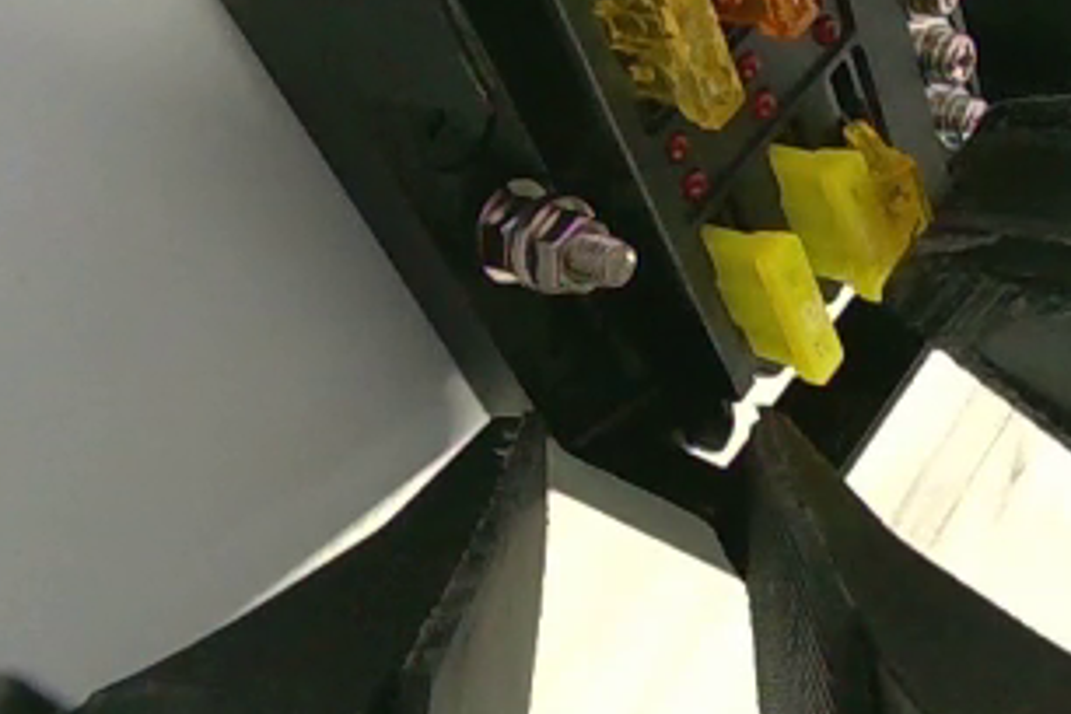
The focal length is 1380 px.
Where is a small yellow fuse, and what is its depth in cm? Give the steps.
Position in the image: (859, 208)
Endpoints: (838, 147), (881, 288)
Size in the image = sqrt((881 - 838)^2 + (288 - 147)^2) = 147 px
Physical size ≈ 1.6 cm
Distance from the camera = focal length * physical size / size in the image = 1380 * 1.6 / 147 = 15.0 cm
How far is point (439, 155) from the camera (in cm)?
12.0
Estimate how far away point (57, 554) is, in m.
0.123
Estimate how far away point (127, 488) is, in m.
0.127
